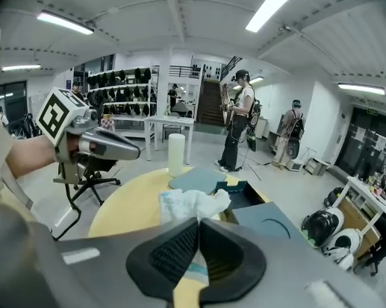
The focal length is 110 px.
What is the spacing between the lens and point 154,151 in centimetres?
250.5

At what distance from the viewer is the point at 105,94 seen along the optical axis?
2521 millimetres

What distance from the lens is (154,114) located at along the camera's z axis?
3158 millimetres

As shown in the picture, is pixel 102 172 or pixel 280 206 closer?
pixel 280 206

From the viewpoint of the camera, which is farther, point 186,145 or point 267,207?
point 186,145

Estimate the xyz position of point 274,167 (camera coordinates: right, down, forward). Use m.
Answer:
(1.959, 0.297, 2.323)

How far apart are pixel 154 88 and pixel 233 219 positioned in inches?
139.70

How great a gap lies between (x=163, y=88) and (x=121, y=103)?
1.18 metres

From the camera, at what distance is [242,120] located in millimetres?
1604

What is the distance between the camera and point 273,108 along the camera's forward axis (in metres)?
3.33

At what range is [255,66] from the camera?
10.676ft

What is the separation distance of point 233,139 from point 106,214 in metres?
1.83

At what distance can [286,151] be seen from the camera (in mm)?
2047

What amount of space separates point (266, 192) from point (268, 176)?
53.7cm

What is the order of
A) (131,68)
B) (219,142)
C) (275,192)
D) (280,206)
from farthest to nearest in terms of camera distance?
(219,142) > (131,68) > (275,192) > (280,206)

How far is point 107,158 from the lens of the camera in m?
0.17

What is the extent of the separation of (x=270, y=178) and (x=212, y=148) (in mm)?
1594

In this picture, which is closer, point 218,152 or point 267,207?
point 267,207

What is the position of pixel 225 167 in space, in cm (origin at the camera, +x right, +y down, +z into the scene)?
(59.7, 24.7, 203.2)

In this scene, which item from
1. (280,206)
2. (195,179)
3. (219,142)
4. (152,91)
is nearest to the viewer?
(195,179)

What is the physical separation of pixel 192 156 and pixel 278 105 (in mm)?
3413

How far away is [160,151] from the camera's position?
2.54 metres

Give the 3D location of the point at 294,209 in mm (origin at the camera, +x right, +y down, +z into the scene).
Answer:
(1443, 776, 1132)
